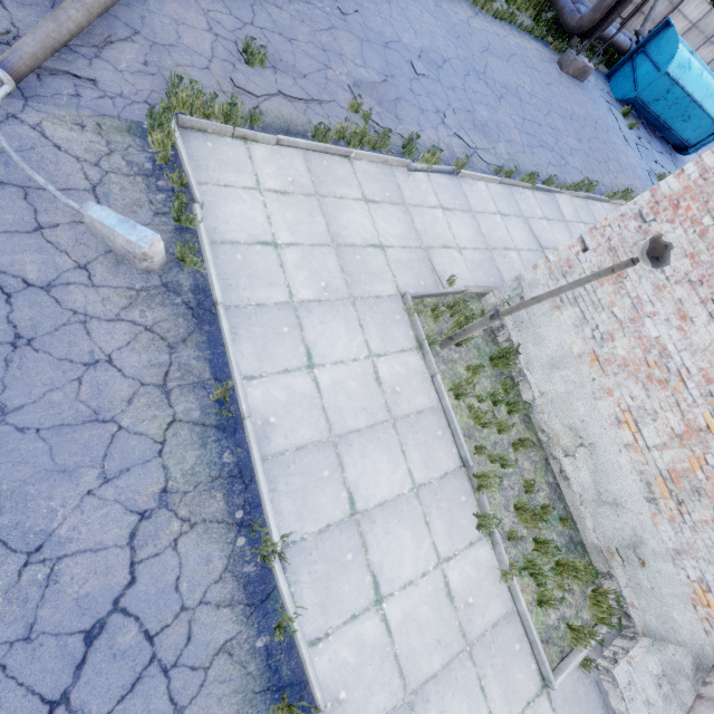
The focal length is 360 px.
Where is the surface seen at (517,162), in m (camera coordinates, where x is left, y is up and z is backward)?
(-4.59, 5.59, -10.24)

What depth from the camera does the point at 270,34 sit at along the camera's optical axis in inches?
281

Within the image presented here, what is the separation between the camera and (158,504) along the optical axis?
3.62 meters

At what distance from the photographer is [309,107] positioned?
6.88m

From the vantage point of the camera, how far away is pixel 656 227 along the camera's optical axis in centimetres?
473

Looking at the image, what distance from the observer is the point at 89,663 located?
3.02 metres

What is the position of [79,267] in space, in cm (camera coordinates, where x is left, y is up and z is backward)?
(315, 102, -405)

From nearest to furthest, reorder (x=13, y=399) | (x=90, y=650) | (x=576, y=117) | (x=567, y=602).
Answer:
(x=90, y=650)
(x=13, y=399)
(x=567, y=602)
(x=576, y=117)

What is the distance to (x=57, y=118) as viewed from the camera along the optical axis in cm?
454

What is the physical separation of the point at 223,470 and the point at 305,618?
5.97ft

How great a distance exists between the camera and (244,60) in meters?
6.48

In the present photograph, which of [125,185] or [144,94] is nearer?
[125,185]

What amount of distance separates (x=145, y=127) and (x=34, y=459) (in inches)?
180

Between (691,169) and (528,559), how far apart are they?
223 inches

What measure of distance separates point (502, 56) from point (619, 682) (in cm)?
1725

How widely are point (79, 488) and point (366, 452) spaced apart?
3133mm

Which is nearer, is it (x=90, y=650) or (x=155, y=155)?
(x=90, y=650)

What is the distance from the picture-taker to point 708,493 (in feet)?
15.3

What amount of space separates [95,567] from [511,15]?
20852mm

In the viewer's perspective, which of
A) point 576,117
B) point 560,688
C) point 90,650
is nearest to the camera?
point 90,650

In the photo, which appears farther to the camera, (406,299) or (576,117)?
(576,117)

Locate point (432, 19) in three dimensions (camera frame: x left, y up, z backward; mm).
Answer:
(-2332, 10450, -11055)

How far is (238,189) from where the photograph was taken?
544cm
